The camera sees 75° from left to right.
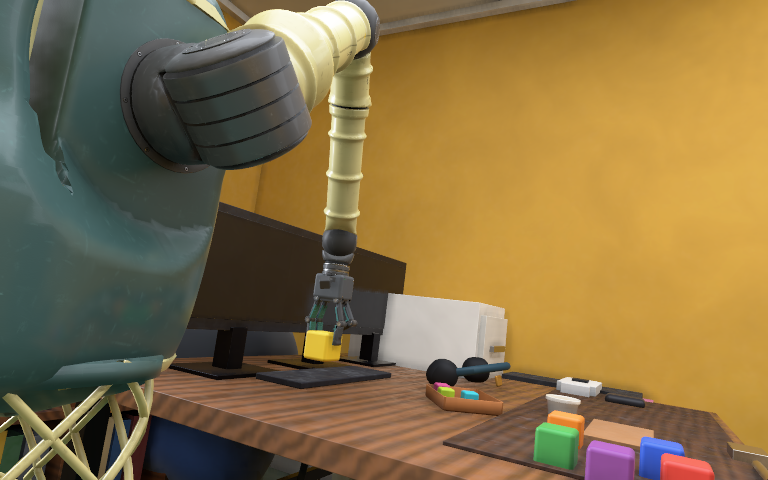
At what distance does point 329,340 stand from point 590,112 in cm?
191.1

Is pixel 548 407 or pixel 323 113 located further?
pixel 323 113

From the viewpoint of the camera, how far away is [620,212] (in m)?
2.28

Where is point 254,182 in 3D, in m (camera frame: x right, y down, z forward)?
(-0.867, -0.385, 3.337)

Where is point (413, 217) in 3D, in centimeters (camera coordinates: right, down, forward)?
(16.4, -12.5, 277.4)

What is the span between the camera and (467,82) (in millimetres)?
2770

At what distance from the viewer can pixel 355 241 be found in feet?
3.92

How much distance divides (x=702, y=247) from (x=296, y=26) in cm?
210.4

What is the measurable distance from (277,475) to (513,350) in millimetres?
1487

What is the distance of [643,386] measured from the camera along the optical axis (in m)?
2.11

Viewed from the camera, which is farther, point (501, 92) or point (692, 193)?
point (501, 92)

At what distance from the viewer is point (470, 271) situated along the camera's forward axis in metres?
2.56

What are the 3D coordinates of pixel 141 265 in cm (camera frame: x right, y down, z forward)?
(-24.3, 2.6, 49.9)

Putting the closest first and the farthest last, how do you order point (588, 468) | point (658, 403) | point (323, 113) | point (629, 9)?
point (588, 468), point (658, 403), point (629, 9), point (323, 113)

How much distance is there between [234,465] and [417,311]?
101.1 centimetres

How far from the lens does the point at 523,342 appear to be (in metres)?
2.38

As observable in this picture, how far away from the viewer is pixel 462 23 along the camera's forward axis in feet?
9.36

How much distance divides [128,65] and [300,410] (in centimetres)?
76.0

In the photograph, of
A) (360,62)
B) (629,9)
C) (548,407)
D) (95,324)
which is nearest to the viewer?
(95,324)

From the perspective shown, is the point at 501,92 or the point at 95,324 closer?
the point at 95,324

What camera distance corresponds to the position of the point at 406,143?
9.460 feet

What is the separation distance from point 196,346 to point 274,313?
51.6 centimetres

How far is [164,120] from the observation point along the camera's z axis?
52.3 centimetres
